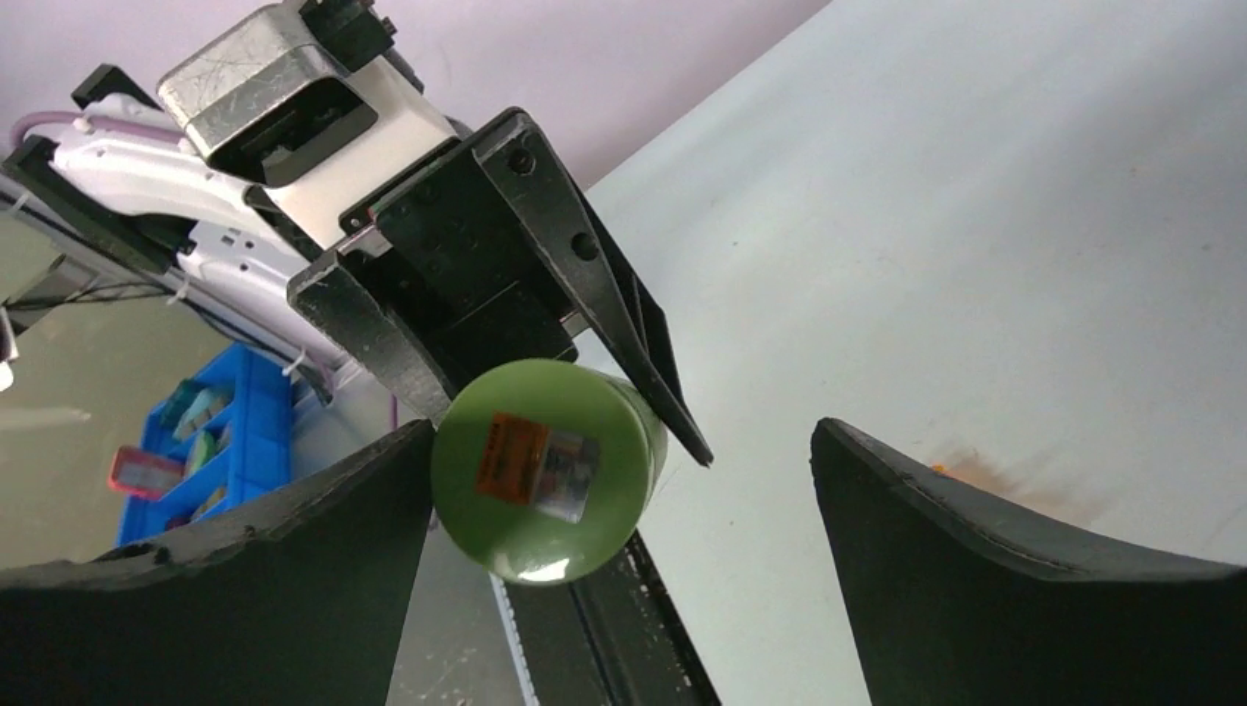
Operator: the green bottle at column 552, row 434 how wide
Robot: Somewhere near 48 mm.
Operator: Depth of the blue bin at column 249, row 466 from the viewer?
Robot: Its depth is about 747 mm.
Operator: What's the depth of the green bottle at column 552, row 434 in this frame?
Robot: Depth: 136 mm.
